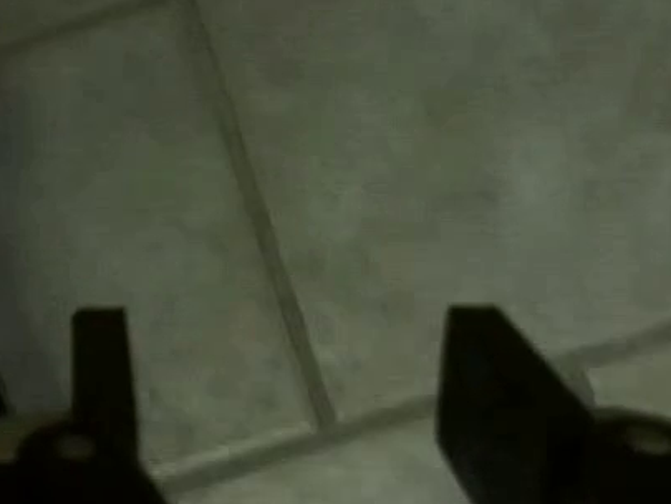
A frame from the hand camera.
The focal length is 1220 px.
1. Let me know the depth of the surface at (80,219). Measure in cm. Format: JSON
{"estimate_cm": 79.7}
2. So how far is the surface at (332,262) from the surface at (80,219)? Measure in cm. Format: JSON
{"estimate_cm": 16.9}
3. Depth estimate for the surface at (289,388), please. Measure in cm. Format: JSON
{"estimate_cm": 81.5}
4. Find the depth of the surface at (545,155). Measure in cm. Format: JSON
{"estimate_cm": 83.0}
